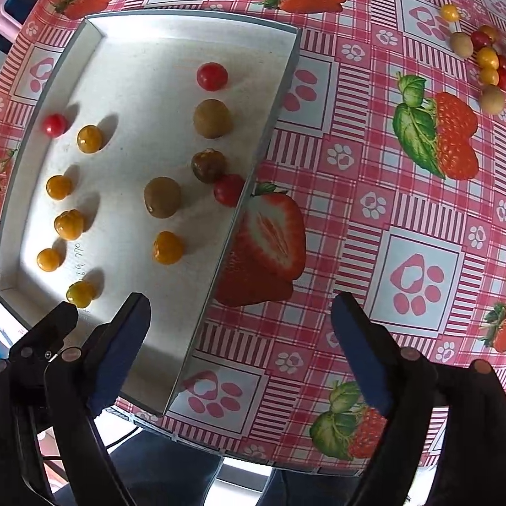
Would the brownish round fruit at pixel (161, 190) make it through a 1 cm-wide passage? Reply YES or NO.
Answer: NO.
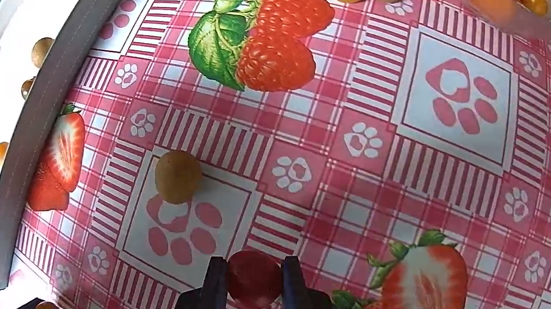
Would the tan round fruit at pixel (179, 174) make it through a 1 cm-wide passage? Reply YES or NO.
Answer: NO.
